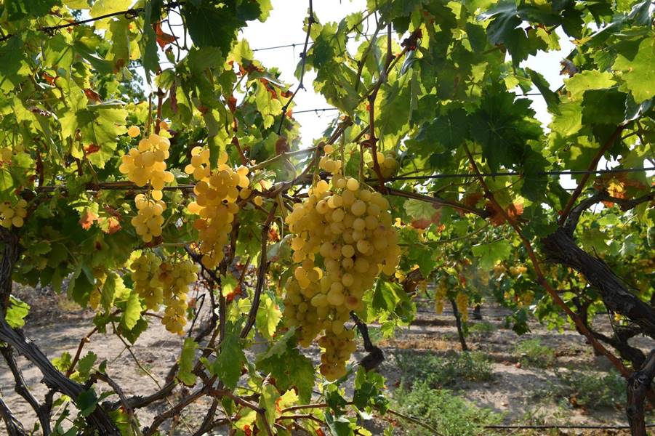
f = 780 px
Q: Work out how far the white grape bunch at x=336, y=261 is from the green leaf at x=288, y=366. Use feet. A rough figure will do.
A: 1 foot
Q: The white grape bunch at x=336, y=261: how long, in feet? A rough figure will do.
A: 1 foot
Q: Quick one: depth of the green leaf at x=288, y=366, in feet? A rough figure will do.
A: 4 feet
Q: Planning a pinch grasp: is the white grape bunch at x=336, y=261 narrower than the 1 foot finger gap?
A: yes
